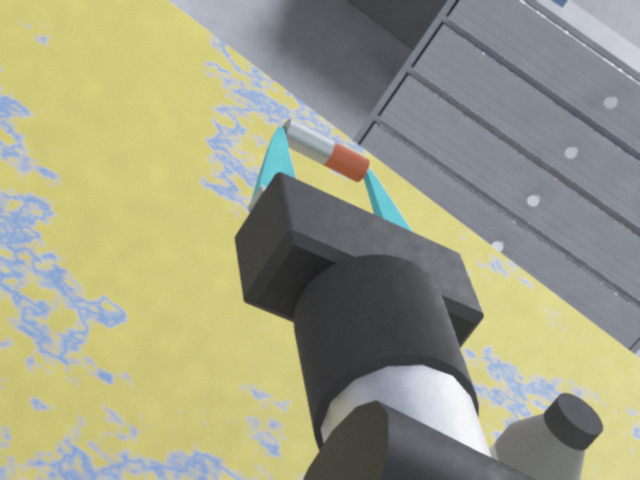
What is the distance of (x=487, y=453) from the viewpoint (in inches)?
20.15

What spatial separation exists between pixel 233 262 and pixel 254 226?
0.858 feet

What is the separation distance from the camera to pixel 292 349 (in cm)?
84.2

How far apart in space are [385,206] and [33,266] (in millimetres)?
205

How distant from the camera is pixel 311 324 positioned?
22.57 inches

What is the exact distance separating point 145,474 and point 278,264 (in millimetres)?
159

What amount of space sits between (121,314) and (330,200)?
19.7cm

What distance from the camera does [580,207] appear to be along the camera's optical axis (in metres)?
2.80

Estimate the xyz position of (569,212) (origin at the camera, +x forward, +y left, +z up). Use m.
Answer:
(2.811, -0.512, 0.056)

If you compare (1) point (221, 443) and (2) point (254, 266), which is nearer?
(2) point (254, 266)

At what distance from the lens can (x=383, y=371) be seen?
1.731 ft

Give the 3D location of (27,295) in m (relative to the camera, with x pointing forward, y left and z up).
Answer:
(0.744, 0.159, -0.030)

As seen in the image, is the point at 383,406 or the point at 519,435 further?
the point at 519,435

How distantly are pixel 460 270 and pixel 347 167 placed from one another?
11.1 centimetres

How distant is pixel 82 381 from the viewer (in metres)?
0.71

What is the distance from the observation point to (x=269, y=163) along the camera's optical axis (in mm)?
673

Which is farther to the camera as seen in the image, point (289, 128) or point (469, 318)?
point (289, 128)

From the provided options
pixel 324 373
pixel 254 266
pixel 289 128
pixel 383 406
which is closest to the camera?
pixel 383 406

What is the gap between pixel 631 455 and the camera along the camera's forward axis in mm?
970

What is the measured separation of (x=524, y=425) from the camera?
74.4 centimetres

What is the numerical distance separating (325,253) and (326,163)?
0.15 m

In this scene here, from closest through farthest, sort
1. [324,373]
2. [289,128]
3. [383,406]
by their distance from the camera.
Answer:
1. [383,406]
2. [324,373]
3. [289,128]

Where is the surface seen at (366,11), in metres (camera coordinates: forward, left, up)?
(4.123, -0.140, 0.688)
